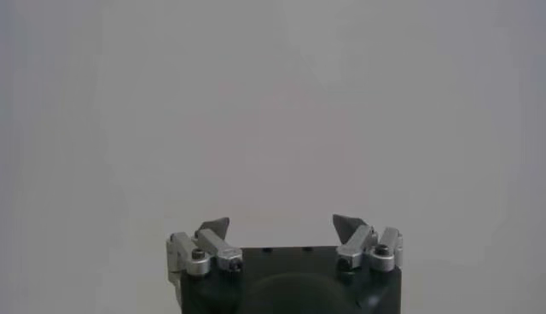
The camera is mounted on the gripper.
By my estimate, the spot at column 444, row 27 is 41.0 cm from the camera.
Along the optical axis, the spot at column 49, row 92 is offset behind the spot at column 203, row 286 by 32.8 cm.
The spot at column 2, row 143 has a depth from the camera of 46.9 cm.
The real-world distance between the spot at column 49, row 92 and the spot at column 203, row 286 is approximately 50.4 cm.
The direct distance between the spot at column 2, row 143 and the spot at column 346, row 160 works out to 56.4 cm.
From the viewpoint of this photo, the spot at column 317, row 102 is 44.4 cm away.
The spot at column 346, row 160 is more remote from the camera than the spot at column 184, row 249 by 26.7 cm.
